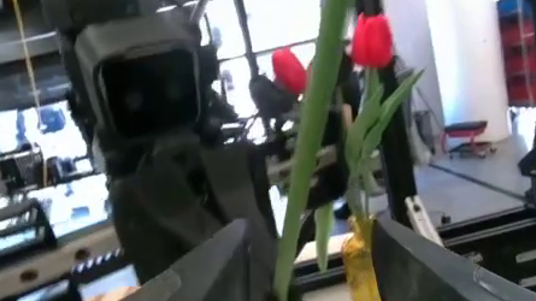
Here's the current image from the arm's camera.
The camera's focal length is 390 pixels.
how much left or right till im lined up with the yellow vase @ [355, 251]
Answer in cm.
8.4 cm right
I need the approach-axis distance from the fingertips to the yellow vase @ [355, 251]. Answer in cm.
30.3 cm
